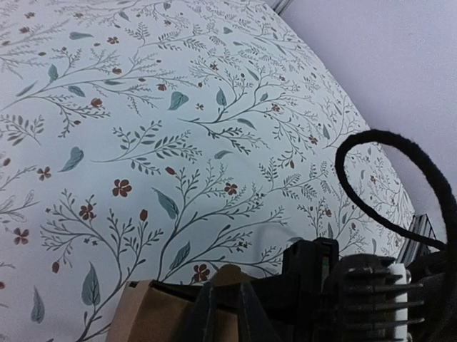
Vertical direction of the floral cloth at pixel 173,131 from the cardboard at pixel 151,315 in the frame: up
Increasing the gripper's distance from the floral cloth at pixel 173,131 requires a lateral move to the right.
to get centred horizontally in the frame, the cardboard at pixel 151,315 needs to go right.
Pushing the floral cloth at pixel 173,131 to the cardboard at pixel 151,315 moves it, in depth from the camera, closer
